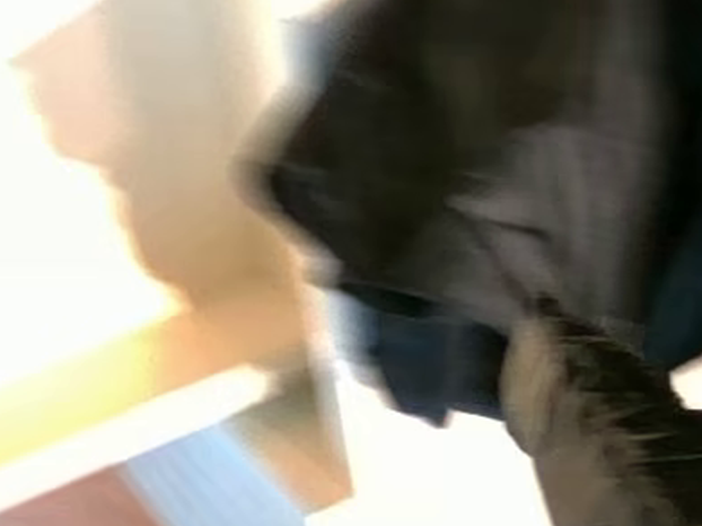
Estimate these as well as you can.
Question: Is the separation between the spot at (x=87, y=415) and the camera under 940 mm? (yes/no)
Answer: yes

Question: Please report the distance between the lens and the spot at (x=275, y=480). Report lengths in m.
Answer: 0.407 m

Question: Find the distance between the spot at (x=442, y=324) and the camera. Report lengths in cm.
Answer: 28.5 cm

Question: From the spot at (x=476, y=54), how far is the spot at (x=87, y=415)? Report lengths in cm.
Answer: 21.8 cm

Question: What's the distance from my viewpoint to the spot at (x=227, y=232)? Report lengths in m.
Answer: 0.478 m

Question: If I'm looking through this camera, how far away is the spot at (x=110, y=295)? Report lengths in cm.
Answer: 46.1 cm

